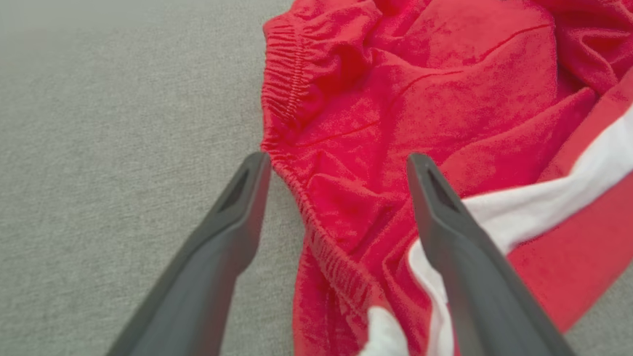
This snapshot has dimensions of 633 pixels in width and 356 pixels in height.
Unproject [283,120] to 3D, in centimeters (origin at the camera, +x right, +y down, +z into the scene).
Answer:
(-1.5, -2.7, 16.5)

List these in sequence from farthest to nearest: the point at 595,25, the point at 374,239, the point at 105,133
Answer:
1. the point at 105,133
2. the point at 595,25
3. the point at 374,239

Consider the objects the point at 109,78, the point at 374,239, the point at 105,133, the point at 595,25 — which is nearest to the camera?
the point at 374,239

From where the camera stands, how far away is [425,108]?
6.10 inches

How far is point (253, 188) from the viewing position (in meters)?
0.09

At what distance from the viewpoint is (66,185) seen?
8.14 inches

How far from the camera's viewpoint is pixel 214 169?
0.640ft

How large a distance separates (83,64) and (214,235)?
0.945 feet

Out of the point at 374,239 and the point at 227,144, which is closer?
the point at 374,239

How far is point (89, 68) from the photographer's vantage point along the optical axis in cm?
28.4

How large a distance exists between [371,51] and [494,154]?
0.316 feet

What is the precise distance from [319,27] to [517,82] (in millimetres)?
100

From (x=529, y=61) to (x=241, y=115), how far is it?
0.16 metres

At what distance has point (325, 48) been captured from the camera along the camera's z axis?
16.9 centimetres

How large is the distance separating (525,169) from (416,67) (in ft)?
0.23

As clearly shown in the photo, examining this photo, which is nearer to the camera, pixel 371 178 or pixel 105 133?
pixel 371 178

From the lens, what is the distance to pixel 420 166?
9.6cm

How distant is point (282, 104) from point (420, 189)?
0.09 m

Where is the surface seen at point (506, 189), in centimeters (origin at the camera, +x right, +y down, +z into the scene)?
(7.6, 0.5, 13.6)

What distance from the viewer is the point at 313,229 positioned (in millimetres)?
134

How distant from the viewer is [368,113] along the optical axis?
0.601 feet

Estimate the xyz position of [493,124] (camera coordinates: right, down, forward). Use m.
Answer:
(0.080, -0.024, 0.152)
